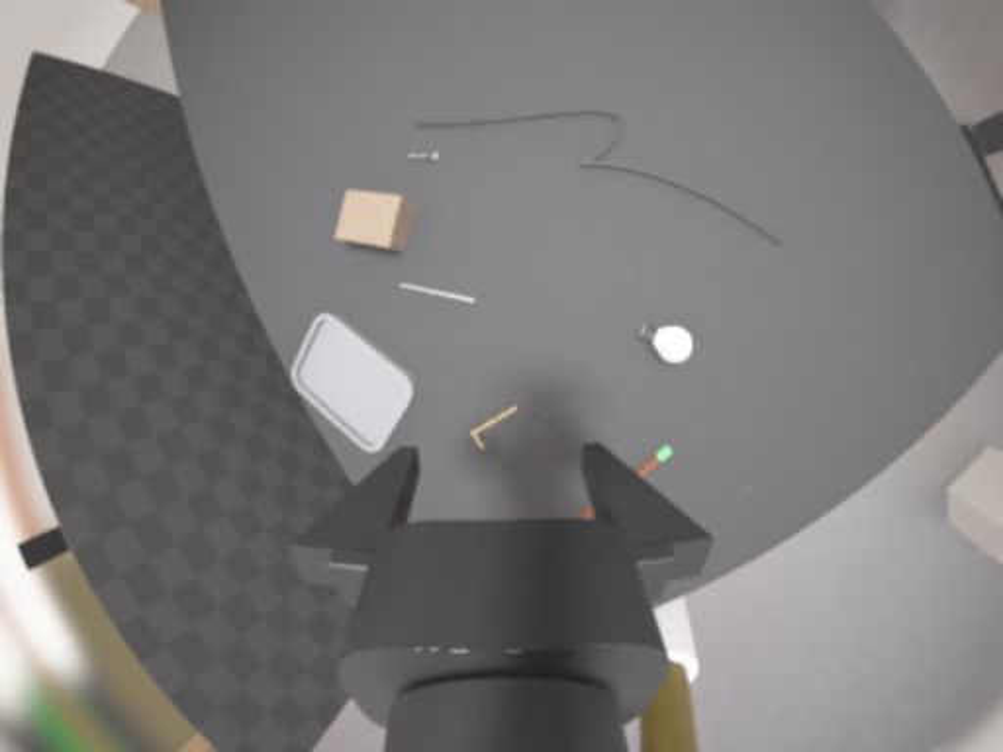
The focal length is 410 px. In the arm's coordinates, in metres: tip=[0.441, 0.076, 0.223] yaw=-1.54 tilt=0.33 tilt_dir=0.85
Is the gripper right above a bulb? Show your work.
Bulb: at (668, 341)
Spot straight below the gripper: (561, 367)
Offset right in the picture: about 0.096 m
Offset up in the picture: about 0.028 m
Picture right, in the arm's axes = (cos(yaw), sin(yaw)) = (cos(-1.54), sin(-1.54)) = (0.031, -1.000)
Picture up, in the arm's axes = (-sin(yaw), cos(yaw)) = (1.000, 0.031)
Move = offset right * picture right + offset up * picture up = 0.096 * (0.031, -1.000) + 0.028 * (1.000, 0.031) = (0.031, -0.095) m
New position = tip + move = (0.441, 0.076) + (0.031, -0.095) = (0.472, -0.019) m
Distance to move = sqrt(0.031^2 + (-0.095)^2) = 0.100 m
Lined up (within 0.02 m)? 0.100 >= 0.02, so no
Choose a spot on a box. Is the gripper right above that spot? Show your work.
Box: at (377, 220)
Spot straight below the gripper: (561, 367)
Offset right in the picture: about -0.171 m
Offset up in the picture: about 0.148 m
Picture right, in the arm's axes = (cos(yaw), sin(yaw)) = (cos(-1.54), sin(-1.54)) = (0.031, -1.000)
Picture up, in the arm's axes = (-sin(yaw), cos(yaw)) = (1.000, 0.031)
Move = offset right * picture right + offset up * picture up = -0.171 * (0.031, -1.000) + 0.148 * (1.000, 0.031) = (0.143, 0.176) m
New position = tip + move = (0.441, 0.076) + (0.143, 0.176) = (0.584, 0.252) m
Distance to move = sqrt(0.143^2 + 0.176^2) = 0.227 m
Lined up (within 0.02 m)? 0.227 >= 0.02, so no
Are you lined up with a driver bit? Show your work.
Driver bit: at (437, 292)
Spot straight below the gripper: (561, 367)
Offset right in the picture: about -0.120 m
Offset up in the picture: about 0.074 m
Picture right, in the arm's axes = (cos(yaw), sin(yaw)) = (cos(-1.54), sin(-1.54)) = (0.031, -1.000)
Picture up, in the arm's axes = (-sin(yaw), cos(yaw)) = (1.000, 0.031)
Move = offset right * picture right + offset up * picture up = -0.120 * (0.031, -1.000) + 0.074 * (1.000, 0.031) = (0.070, 0.122) m
New position = tip + move = (0.441, 0.076) + (0.070, 0.122) = (0.511, 0.198) m
Distance to move = sqrt(0.070^2 + 0.122^2) = 0.141 m
Lined up (within 0.02 m)? 0.141 >= 0.02, so no
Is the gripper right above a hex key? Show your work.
Hex key: at (490, 423)
Spot straight below the gripper: (561, 367)
Offset right in the picture: about -0.069 m
Offset up in the picture: about -0.056 m
Picture right, in the arm's axes = (cos(yaw), sin(yaw)) = (cos(-1.54), sin(-1.54)) = (0.031, -1.000)
Picture up, in the arm's axes = (-sin(yaw), cos(yaw)) = (1.000, 0.031)
Move = offset right * picture right + offset up * picture up = -0.069 * (0.031, -1.000) + (-0.056) * (1.000, 0.031) = (-0.058, 0.067) m
New position = tip + move = (0.441, 0.076) + (-0.058, 0.067) = (0.383, 0.143) m
Distance to move = sqrt((-0.058)^2 + 0.067^2) = 0.089 m
Lined up (within 0.02 m)? 0.089 >= 0.02, so no
